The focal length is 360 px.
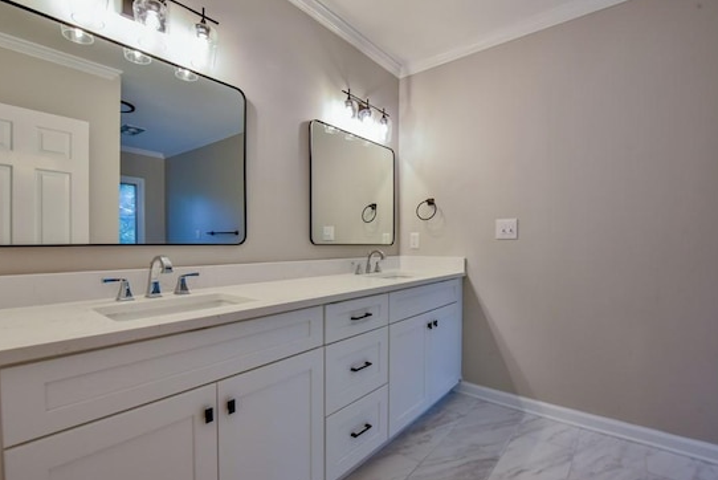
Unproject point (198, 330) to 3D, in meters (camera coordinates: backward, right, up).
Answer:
(-0.96, -0.44, -0.25)

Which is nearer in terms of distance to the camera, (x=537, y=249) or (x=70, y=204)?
(x=70, y=204)

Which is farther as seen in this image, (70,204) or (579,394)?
(579,394)

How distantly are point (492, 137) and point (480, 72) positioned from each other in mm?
447

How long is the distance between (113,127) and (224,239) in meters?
0.58

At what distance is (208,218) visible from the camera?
1552 millimetres

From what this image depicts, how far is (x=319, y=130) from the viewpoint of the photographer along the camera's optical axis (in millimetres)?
2083

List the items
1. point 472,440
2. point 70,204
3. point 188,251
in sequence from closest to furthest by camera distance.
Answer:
point 70,204, point 188,251, point 472,440

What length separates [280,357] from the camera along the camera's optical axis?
1.16 m

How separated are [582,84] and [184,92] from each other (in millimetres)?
2042

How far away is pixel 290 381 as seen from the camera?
1195 millimetres

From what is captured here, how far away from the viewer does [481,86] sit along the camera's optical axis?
7.82ft

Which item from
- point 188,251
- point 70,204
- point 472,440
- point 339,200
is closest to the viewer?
point 70,204

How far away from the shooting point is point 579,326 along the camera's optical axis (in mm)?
2032

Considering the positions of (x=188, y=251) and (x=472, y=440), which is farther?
(x=472, y=440)

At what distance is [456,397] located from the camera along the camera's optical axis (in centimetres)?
238

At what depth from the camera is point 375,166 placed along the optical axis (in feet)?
8.26

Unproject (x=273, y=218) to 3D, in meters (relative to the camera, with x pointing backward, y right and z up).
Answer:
(-1.83, -0.44, 0.11)

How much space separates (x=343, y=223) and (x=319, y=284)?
2.12 ft

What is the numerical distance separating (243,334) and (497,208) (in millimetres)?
1800

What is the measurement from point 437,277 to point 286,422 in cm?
116

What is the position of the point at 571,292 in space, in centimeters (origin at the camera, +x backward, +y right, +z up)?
(-206, 120, -30)

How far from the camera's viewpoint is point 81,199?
121 centimetres
